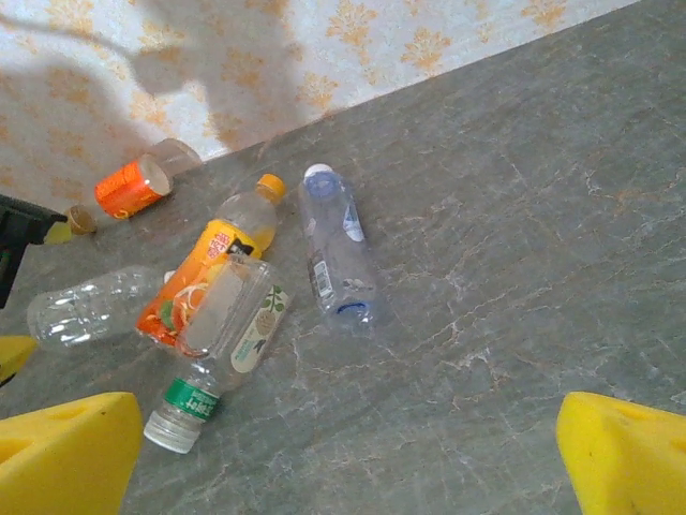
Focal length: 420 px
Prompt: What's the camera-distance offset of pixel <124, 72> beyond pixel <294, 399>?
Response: approx. 17.1 centimetres

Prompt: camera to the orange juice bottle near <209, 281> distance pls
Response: approx. 38.4 centimetres

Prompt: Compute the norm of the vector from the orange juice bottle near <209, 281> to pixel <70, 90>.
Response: approx. 35.3 centimetres

